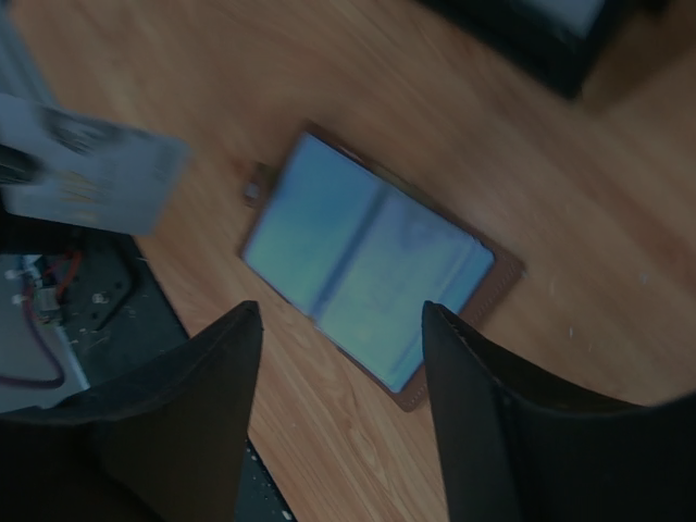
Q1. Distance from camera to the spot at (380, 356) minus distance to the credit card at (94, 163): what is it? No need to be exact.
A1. about 108 millimeters

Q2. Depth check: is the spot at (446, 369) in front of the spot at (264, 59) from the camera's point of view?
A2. yes

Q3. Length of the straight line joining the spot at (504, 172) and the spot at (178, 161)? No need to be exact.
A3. about 163 millimeters

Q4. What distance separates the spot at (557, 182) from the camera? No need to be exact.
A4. about 231 millimeters

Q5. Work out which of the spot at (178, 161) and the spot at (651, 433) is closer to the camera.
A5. the spot at (651, 433)

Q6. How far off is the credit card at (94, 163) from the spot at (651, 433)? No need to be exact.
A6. about 170 millimeters

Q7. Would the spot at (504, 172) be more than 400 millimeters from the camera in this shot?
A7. no

